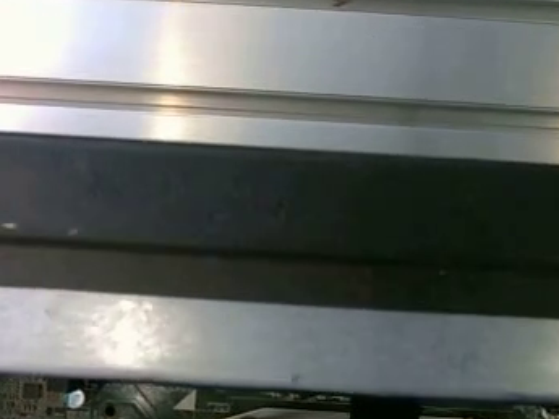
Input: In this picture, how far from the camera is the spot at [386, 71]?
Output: Looks like 8.9 inches.
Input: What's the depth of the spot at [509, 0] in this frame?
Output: Roughly 8.8 inches from the viewpoint.
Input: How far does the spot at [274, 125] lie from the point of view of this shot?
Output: Maybe 9.0 inches.
